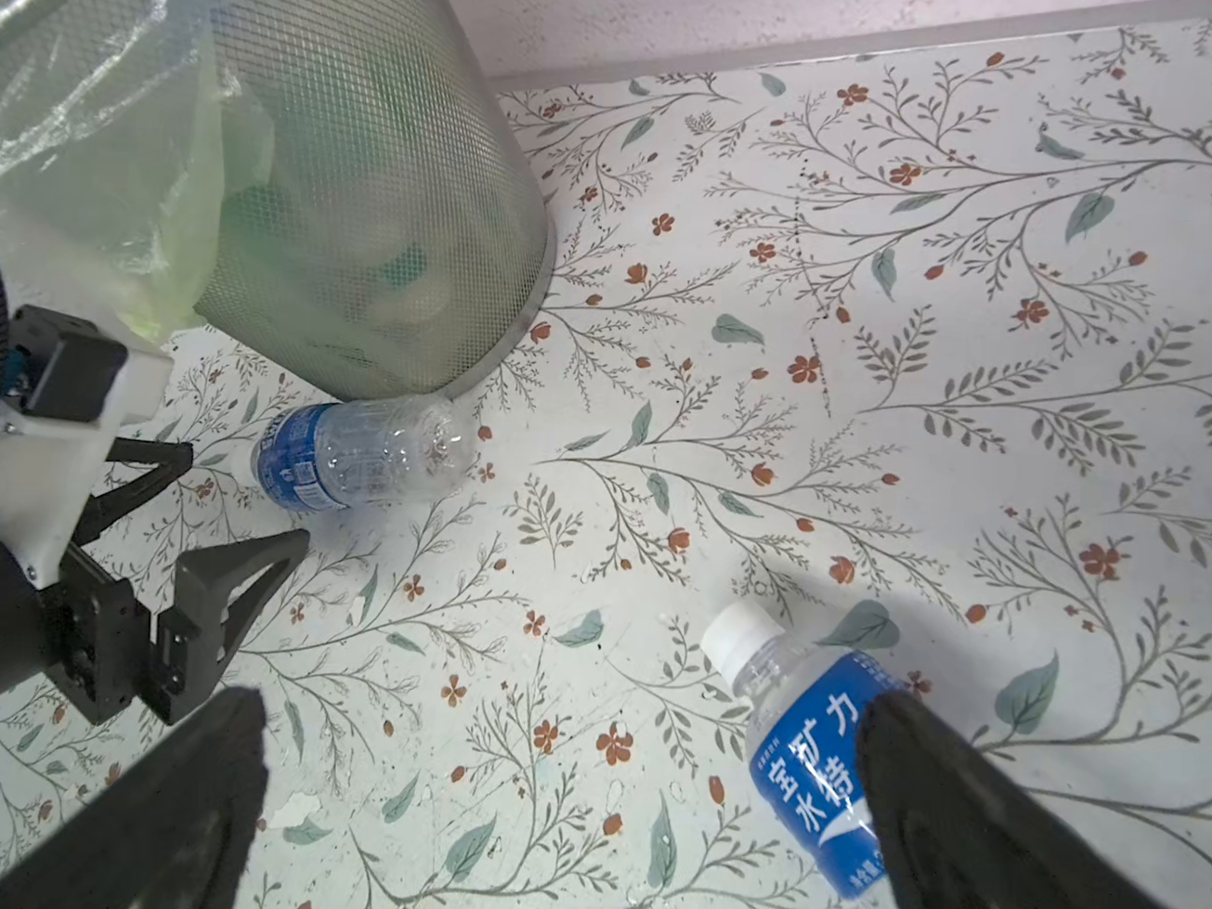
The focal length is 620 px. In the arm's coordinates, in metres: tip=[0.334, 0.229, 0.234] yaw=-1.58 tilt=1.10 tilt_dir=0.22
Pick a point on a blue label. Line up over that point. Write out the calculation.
Blue label: pixel (805, 762)
Spot straight below the gripper: (761, 785)
Gap right in the picture ≈ 0.018 m
Gap up in the picture ≈ 0.006 m
Picture right, in the arm's axes = (cos(yaw), sin(yaw)) = (cos(-1.58), sin(-1.58)) = (-0.009, -1.000)
Picture up, in the arm's axes = (-sin(yaw), cos(yaw)) = (1.000, -0.009)
Move = gap right * picture right + gap up * picture up = 0.018 * (-0.009, -1.000) + 0.006 * (1.000, -0.009) = (0.006, -0.018) m
Target = tip + move = (0.334, 0.229) + (0.006, -0.018) = (0.340, 0.211) m
Distance to move = sqrt(0.006^2 + (-0.018)^2) = 0.019 m
Lined up already (within 0.02 m)? 0.019 < 0.02, so yes
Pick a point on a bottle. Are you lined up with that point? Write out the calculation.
Bottle: pixel (359, 452)
Spot straight below the gripper: (761, 785)
Gap right in the picture ≈ -0.205 m
Gap up in the picture ≈ 0.160 m
Picture right, in the arm's axes = (cos(yaw), sin(yaw)) = (cos(-1.58), sin(-1.58)) = (-0.009, -1.000)
Picture up, in the arm's axes = (-sin(yaw), cos(yaw)) = (1.000, -0.009)
Move = gap right * picture right + gap up * picture up = -0.205 * (-0.009, -1.000) + 0.160 * (1.000, -0.009) = (0.162, 0.204) m
Target = tip + move = (0.334, 0.229) + (0.162, 0.204) = (0.496, 0.433) m
Distance to move = sqrt(0.162^2 + 0.204^2) = 0.260 m
Lined up (within 0.02 m)? 0.260 >= 0.02, so no
